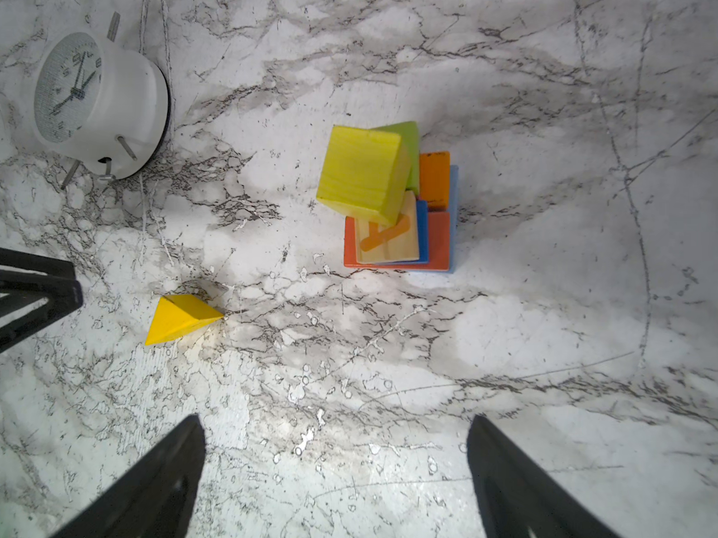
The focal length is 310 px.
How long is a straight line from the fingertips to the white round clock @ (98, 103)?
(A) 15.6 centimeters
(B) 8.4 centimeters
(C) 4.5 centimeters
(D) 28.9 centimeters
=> D
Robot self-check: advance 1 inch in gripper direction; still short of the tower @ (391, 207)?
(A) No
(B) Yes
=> B
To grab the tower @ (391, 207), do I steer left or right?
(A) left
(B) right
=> B
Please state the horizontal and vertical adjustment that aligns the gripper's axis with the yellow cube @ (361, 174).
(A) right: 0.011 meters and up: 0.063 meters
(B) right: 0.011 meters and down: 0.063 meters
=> A
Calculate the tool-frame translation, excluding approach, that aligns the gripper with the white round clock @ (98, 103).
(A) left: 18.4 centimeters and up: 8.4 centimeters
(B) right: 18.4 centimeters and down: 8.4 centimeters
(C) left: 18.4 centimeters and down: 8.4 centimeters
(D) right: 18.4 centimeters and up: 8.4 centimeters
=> A
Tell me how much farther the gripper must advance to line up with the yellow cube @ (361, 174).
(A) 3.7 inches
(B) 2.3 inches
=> B
